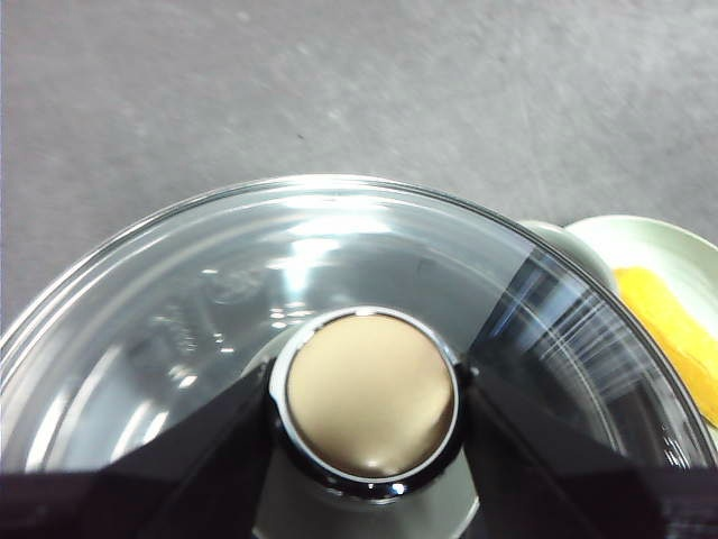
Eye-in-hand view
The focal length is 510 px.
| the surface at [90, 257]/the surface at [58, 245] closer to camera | surface at [90, 257] |
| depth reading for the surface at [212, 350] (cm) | 21.6 |
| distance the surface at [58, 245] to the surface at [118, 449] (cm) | 21.9 |
